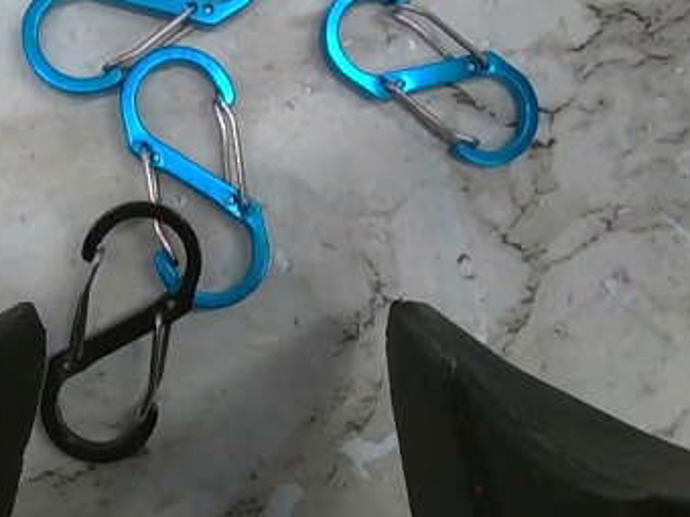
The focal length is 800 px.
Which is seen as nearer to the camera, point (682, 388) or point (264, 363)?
point (264, 363)

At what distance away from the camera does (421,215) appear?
0.562 feet

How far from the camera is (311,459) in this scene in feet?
0.544

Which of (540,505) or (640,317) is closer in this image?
(540,505)

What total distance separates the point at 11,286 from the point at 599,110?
0.132 meters

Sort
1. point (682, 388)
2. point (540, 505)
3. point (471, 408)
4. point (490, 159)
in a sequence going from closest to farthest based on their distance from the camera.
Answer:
point (540, 505)
point (471, 408)
point (490, 159)
point (682, 388)

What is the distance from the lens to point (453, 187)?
17.3cm

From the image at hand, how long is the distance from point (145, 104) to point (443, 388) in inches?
3.24

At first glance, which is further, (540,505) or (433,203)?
(433,203)

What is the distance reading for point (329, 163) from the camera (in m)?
0.165

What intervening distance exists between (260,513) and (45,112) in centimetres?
9.1

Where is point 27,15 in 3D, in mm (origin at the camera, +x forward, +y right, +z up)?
(140, -59, 45)

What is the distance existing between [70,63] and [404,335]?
0.081 metres

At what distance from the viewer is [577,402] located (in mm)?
100

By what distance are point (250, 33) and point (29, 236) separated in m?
0.060

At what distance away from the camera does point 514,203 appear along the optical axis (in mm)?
178

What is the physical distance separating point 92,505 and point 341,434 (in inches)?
2.05

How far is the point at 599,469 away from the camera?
0.075 meters

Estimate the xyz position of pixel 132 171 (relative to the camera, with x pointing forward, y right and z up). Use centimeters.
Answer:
(15.2, -4.2, 1.7)

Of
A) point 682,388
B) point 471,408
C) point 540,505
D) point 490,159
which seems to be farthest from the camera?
point 682,388

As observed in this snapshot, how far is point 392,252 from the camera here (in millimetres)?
169

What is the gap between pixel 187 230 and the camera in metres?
0.153

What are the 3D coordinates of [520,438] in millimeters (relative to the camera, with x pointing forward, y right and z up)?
(86, 18, -19)
